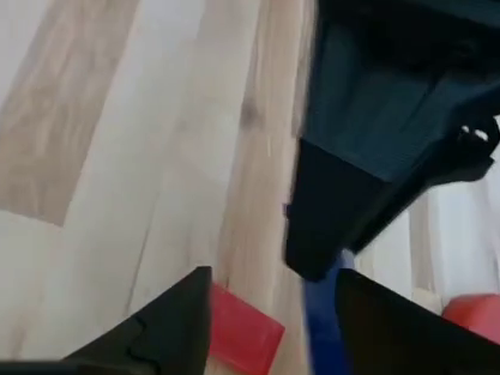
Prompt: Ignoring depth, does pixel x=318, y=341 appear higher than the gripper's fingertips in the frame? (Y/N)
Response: N

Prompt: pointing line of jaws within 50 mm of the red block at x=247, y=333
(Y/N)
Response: N

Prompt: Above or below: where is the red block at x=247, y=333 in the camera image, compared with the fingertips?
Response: below

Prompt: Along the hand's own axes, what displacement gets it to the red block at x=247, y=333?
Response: 6 mm to the left; 80 mm down; 84 mm forward

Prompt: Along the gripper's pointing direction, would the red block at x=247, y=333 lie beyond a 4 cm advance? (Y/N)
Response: Y

